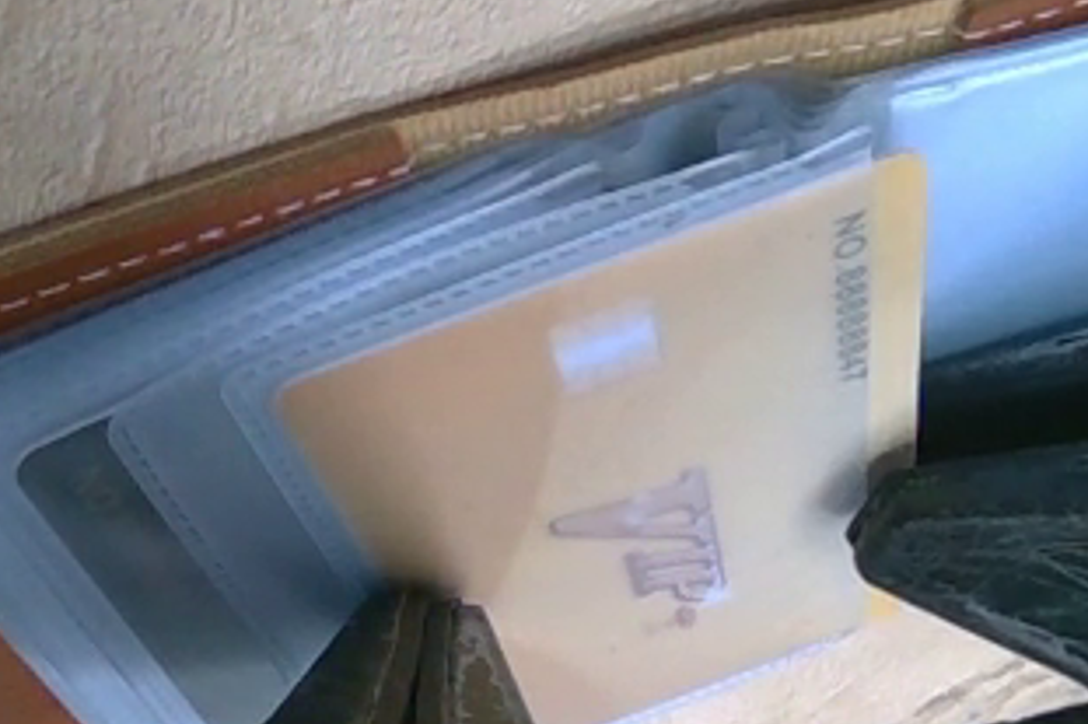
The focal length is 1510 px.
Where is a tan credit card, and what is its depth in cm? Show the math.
Pixel: (596, 452)
Endpoints: (394, 574), (913, 375)
Apparent size = √((913 − 394)² + (574 − 375)²) = 556 px
Real size ≈ 5.3 cm
Depth = focal length × real size / apparent size = 1510 × 5.3 / 556 = 14.4 cm
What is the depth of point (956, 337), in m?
0.147
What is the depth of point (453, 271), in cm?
11.6
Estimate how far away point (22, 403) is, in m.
0.113
